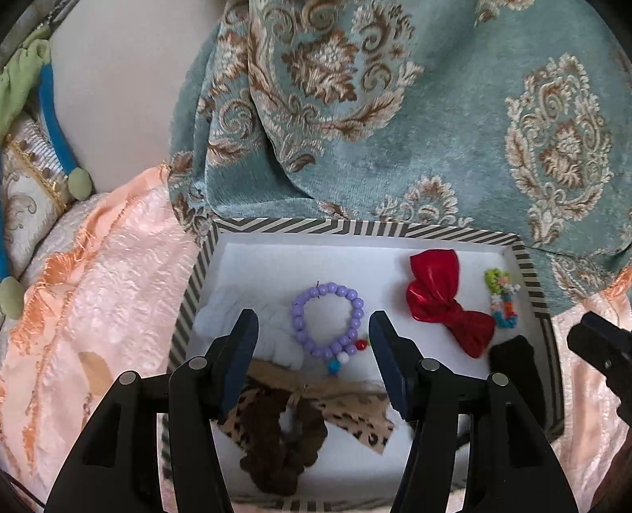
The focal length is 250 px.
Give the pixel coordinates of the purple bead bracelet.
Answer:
(327, 324)

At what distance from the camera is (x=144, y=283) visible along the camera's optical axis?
0.721ft

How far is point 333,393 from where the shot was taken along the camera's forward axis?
144 millimetres

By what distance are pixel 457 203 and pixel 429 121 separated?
0.090 m

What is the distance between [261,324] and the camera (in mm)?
168

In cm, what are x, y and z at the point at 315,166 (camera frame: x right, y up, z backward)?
(0.0, 9.5, -25.3)

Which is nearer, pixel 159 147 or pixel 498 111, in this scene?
pixel 498 111

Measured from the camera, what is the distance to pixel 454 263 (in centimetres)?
20.3

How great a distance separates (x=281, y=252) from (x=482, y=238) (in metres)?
0.212

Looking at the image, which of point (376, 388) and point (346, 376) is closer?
point (376, 388)

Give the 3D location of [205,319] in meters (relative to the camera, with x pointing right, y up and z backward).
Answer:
(-0.080, -0.045, -0.165)

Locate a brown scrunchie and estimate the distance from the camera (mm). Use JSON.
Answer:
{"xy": [279, 454], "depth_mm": 126}

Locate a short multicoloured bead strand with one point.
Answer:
(348, 352)

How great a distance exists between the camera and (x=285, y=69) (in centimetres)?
17.3

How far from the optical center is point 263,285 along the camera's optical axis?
219 millimetres

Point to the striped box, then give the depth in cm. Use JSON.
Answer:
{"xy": [356, 229], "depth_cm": 22.7}

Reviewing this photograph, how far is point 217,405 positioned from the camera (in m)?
0.061

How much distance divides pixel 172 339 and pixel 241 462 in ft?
0.333

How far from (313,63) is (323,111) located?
54mm

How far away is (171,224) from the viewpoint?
27.0 cm

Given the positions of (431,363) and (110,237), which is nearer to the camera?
(431,363)

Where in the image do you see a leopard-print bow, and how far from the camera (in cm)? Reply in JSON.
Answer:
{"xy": [348, 413], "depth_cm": 13.6}
